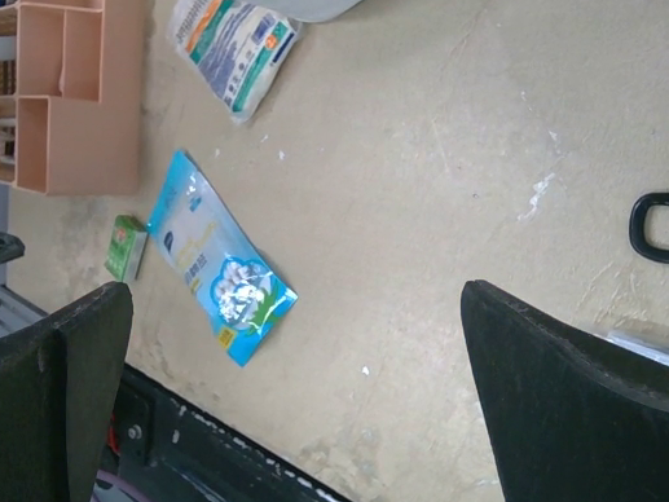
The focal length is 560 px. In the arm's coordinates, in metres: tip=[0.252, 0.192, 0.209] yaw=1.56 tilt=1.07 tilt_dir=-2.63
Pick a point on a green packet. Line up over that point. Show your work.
Green packet: pixel (128, 230)
Going straight down, the gripper lands at: (550, 254)
Error right in the picture ≈ -0.371 m
Error up in the picture ≈ 0.006 m
Picture right, in the arm's axes = (cos(yaw), sin(yaw)) = (cos(1.56), sin(1.56)) = (0.011, 1.000)
Picture up, in the arm's axes = (-sin(yaw), cos(yaw)) = (-1.000, 0.011)
Move = error right × picture right + error up × picture up = -0.371 × (0.011, 1.000) + 0.006 × (-1.000, 0.011) = (-0.010, -0.371) m
Target = tip + move = (0.252, 0.192) + (-0.010, -0.371) = (0.242, -0.179) m
Length of the move = √((-0.010)² + (-0.371)²) = 0.371 m
Lined up before the move (within 0.02 m)? 0.371 ≥ 0.02, so no
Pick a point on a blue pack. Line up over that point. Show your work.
Blue pack: pixel (243, 295)
Going straight down, the gripper lands at: (550, 254)
Error right in the picture ≈ -0.219 m
Error up in the picture ≈ -0.040 m
Picture right, in the arm's axes = (cos(yaw), sin(yaw)) = (cos(1.56), sin(1.56)) = (0.011, 1.000)
Picture up, in the arm's axes = (-sin(yaw), cos(yaw)) = (-1.000, 0.011)
Move = error right × picture right + error up × picture up = -0.219 × (0.011, 1.000) + (-0.040) × (-1.000, 0.011) = (0.038, -0.219) m
Target = tip + move = (0.252, 0.192) + (0.038, -0.219) = (0.290, -0.027) m
Length of the move = √(0.038² + (-0.219)²) = 0.222 m
Lined up before the move (within 0.02 m)? 0.222 ≥ 0.02, so no
